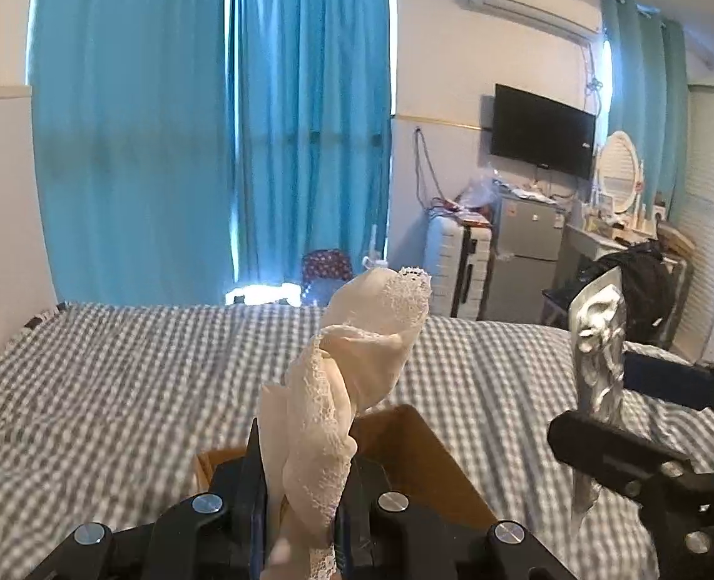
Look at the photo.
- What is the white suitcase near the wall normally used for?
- It is used for carrying clothes and belongings when travelling.
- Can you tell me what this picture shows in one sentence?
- A black gripper holds a cream, lace-trimmed cloth over a cardboard box on a checked bed, in a bedroom with blue curtains, a wall-mounted TV and a white suitcase.
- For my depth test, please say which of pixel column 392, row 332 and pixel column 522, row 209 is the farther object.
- pixel column 522, row 209
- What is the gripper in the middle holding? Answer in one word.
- Cloth
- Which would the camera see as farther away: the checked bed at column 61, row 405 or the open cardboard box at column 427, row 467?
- the checked bed
